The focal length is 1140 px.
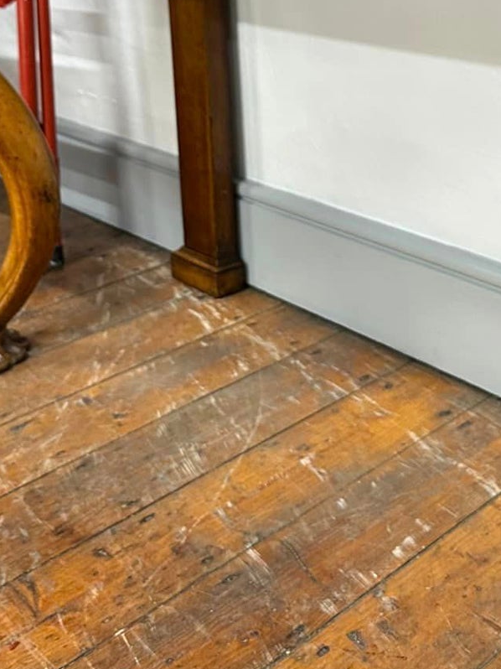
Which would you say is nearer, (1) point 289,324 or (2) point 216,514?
(2) point 216,514

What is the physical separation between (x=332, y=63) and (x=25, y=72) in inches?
24.1

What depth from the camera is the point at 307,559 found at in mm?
1146

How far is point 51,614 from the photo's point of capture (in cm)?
110

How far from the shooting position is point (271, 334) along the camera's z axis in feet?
5.26

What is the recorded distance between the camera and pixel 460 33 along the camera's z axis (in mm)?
1301

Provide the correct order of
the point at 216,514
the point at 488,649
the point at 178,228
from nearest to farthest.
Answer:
the point at 488,649 → the point at 216,514 → the point at 178,228

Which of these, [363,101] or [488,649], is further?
[363,101]

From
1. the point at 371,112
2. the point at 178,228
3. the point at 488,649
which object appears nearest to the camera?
the point at 488,649

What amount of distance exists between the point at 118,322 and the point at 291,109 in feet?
1.30

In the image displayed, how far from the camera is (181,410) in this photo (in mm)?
1434

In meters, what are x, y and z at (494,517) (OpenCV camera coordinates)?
(0.25, 0.19, 1.18)

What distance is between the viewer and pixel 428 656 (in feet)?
3.32

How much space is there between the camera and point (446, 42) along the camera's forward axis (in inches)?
52.1

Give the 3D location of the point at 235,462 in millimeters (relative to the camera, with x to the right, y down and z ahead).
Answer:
(-16, 141, 1316)

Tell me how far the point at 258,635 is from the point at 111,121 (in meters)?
1.19

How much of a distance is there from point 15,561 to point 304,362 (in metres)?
0.49

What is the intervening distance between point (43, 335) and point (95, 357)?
118mm

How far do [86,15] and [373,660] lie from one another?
4.43ft

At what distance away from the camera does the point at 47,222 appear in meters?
1.52

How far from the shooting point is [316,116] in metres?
1.56

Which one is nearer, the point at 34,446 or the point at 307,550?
the point at 307,550

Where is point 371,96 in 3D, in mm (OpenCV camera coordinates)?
(158, -311, 1463)
